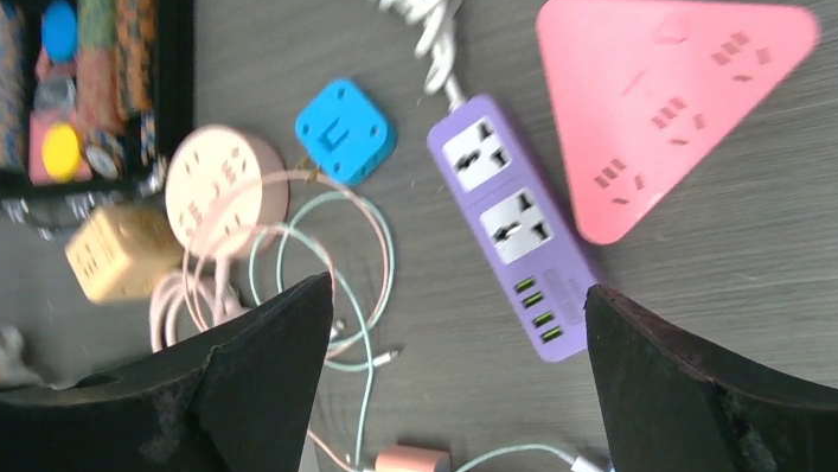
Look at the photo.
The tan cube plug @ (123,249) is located 35.0 centimeters from the end effector's fingertips.
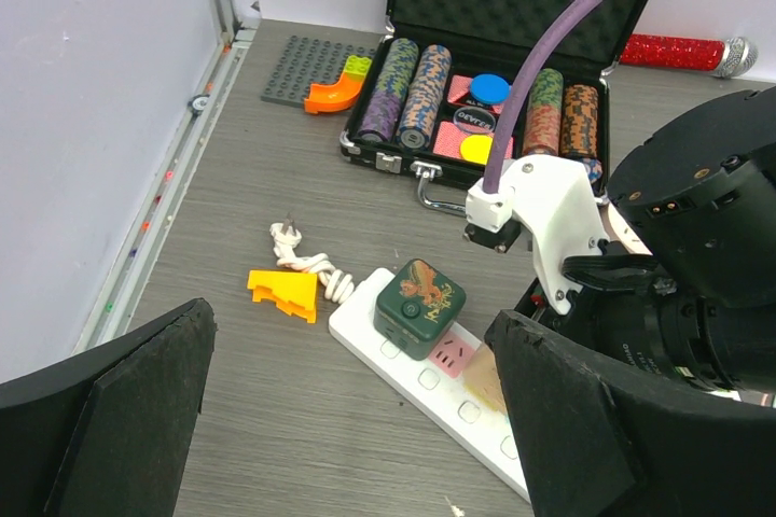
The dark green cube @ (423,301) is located 22.6 centimeters from the end effector's fingertips.
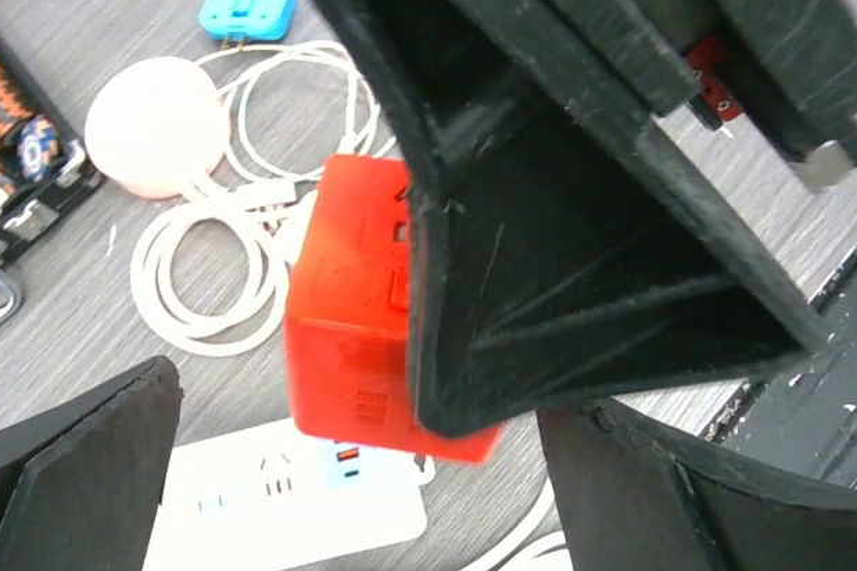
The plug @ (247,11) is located 39.2 centimeters from the end effector's fingertips.
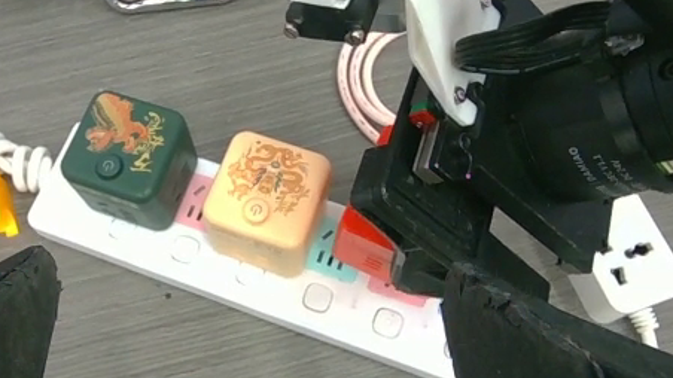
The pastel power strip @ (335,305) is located 23.0 centimeters from the end effector's fingertips.
